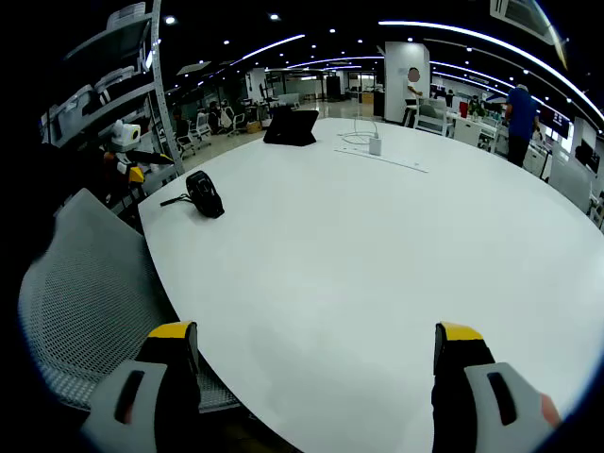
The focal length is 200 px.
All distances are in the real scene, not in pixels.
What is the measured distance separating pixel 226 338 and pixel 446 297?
0.884 feet

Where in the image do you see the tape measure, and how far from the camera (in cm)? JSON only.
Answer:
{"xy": [205, 195], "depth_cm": 35.7}

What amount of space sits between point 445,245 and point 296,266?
234 millimetres

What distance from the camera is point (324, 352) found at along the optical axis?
6.91 inches

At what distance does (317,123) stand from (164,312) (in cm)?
113.5

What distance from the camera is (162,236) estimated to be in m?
0.352

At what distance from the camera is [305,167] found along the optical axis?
0.520 m

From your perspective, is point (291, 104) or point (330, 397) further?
point (291, 104)

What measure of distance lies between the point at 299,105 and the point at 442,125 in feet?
14.132

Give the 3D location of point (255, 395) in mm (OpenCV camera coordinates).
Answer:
(-53, 160, 141)

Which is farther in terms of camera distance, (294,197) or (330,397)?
(294,197)

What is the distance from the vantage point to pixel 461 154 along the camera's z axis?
60.5cm

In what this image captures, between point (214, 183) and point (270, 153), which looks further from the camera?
point (270, 153)

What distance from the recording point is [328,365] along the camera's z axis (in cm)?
16.4

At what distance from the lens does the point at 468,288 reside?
0.201 meters

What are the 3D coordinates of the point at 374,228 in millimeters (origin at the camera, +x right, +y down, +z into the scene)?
(103, -5, 309)

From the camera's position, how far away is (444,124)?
207.8 centimetres

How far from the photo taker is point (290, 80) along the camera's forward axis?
508.5cm
